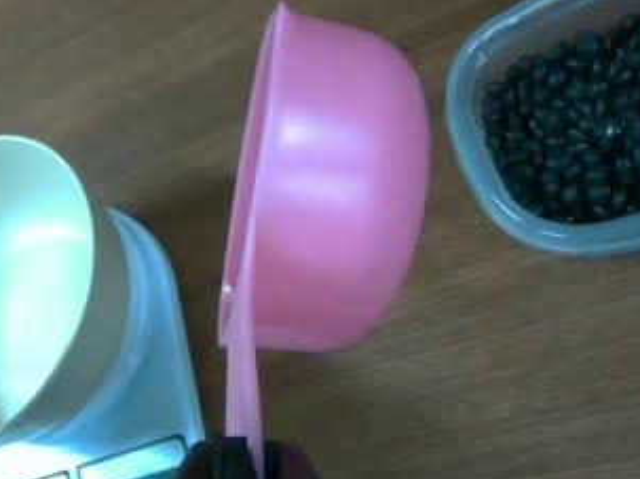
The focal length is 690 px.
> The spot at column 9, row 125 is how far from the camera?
I'd say 500 mm.
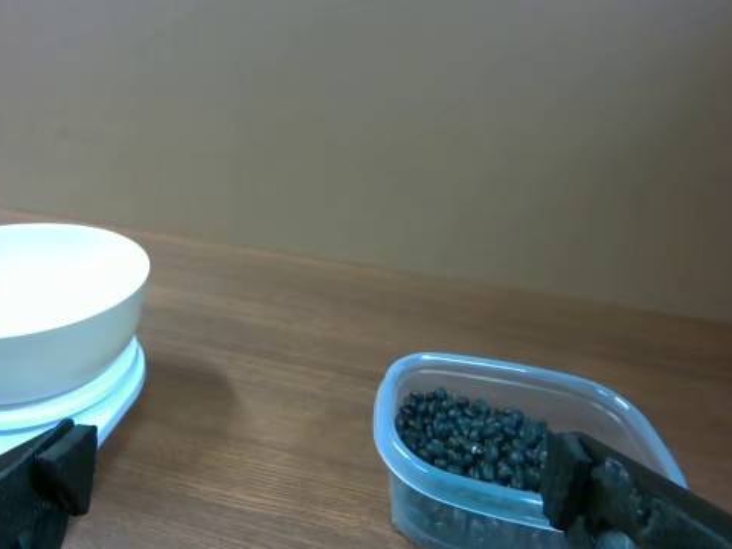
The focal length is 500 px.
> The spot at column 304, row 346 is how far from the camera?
I'd say 457 mm.
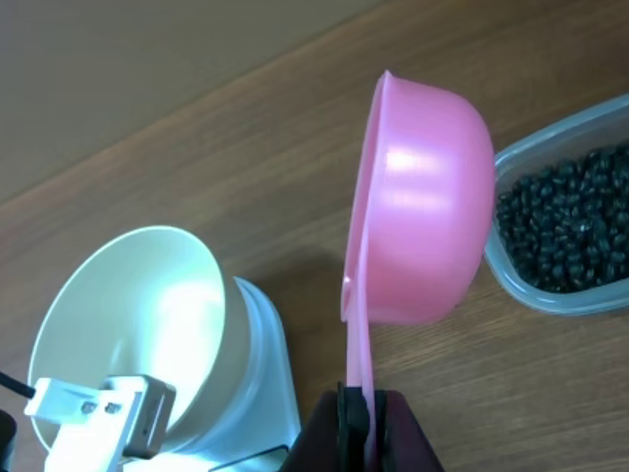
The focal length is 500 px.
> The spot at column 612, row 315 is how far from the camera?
I'd say 311 mm.
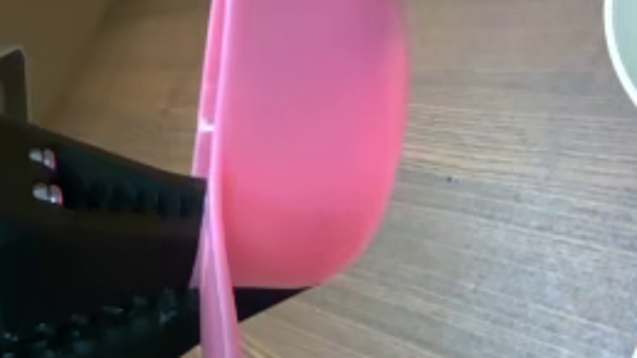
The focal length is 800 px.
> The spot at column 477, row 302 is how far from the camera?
I'd say 367 mm.
